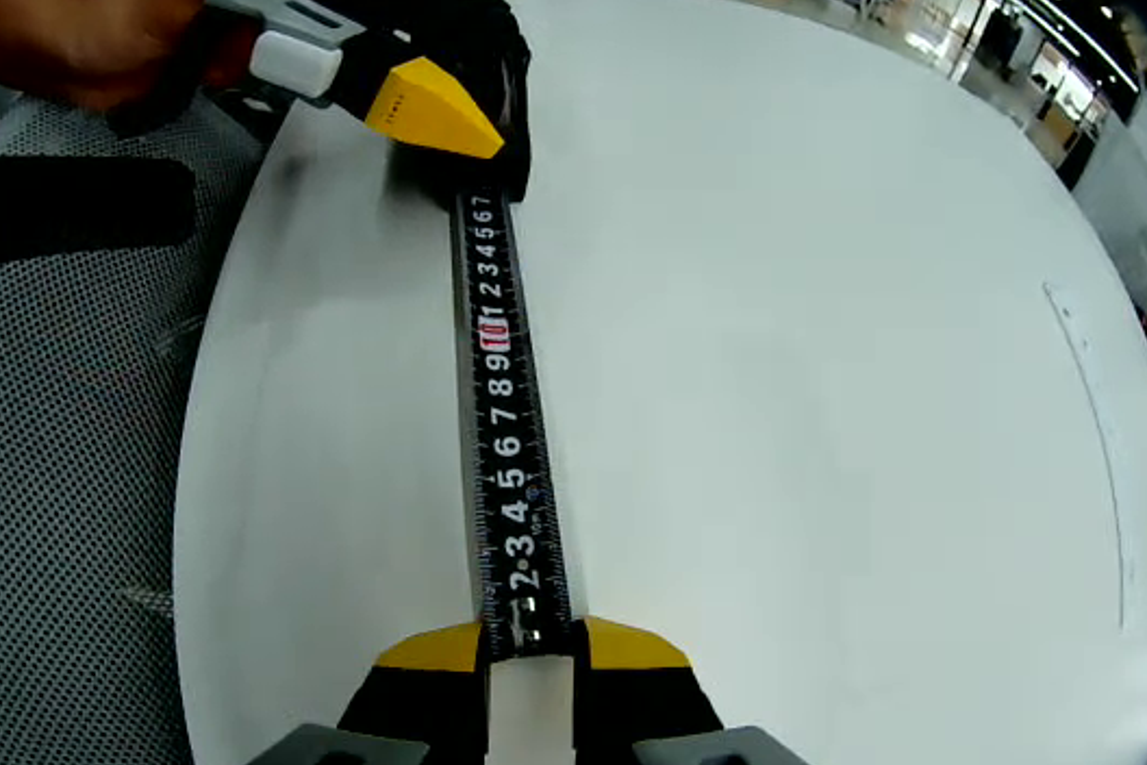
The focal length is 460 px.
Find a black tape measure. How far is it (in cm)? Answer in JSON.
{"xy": [524, 603], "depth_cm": 11.1}
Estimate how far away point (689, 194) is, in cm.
19.3
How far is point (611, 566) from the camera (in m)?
0.134
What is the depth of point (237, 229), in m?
0.199
